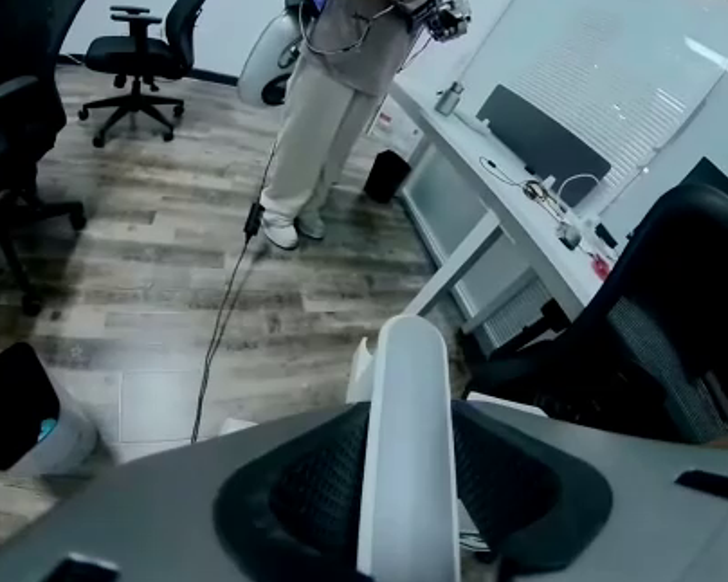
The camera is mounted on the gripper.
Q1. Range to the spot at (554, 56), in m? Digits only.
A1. 0.826

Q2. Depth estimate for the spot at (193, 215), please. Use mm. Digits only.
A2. 1106

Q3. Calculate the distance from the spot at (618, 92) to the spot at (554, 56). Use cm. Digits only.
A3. 41.7

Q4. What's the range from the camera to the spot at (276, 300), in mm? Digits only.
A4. 1049

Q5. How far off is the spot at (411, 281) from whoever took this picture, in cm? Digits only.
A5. 143.3

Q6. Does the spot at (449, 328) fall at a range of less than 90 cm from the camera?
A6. No.

